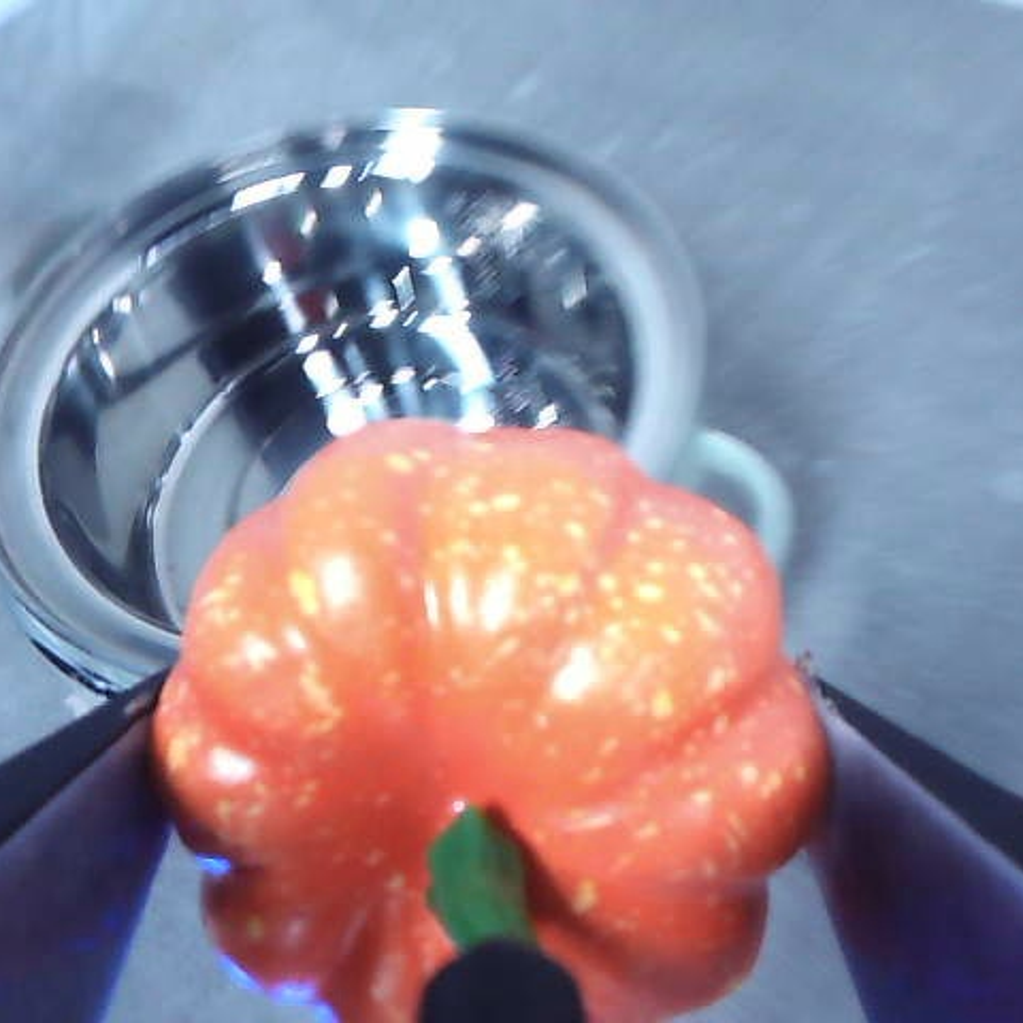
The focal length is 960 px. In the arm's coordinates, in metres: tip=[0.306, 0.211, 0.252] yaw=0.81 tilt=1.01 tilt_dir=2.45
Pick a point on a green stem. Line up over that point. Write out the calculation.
Green stem: at (476, 900)
Spot straight below the gripper: (485, 694)
Offset right in the image ≈ 0.003 m
Offset up in the image ≈ -0.037 m
Image right, in the arm's axes = (cos(yaw), sin(yaw)) = (cos(0.81), sin(0.81)) = (0.689, 0.724)
Image up, in the arm's axes = (-sin(yaw), cos(yaw)) = (-0.724, 0.689)
Move = offset right × image right + offset up × image up = 0.003 × (0.689, 0.724) + (-0.037) × (-0.724, 0.689) = (0.029, -0.023) m
Goal = tip + move = (0.306, 0.211) + (0.029, -0.023) = (0.335, 0.188) m
Distance to move = √(0.029² + (-0.023)²) = 0.037 m
Lined up to begin with (within 0.02 m)? 0.037 ≥ 0.02, so no
